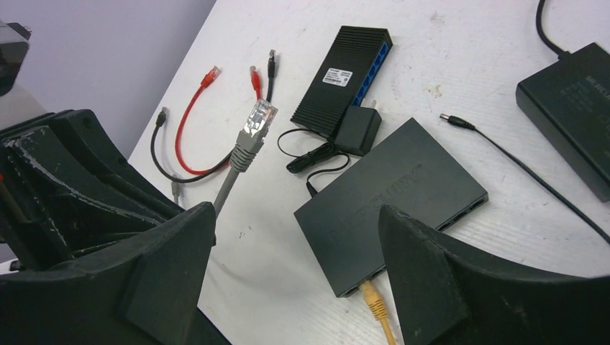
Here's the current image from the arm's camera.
**Question:** Horizontal direction for moving the small black box at (407, 176) to the power adapter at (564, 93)? (left/right)
**Answer:** right

**Question:** To drag the power adapter across to the small black box at (407, 176), does it go up or down in the image?
**Answer:** down

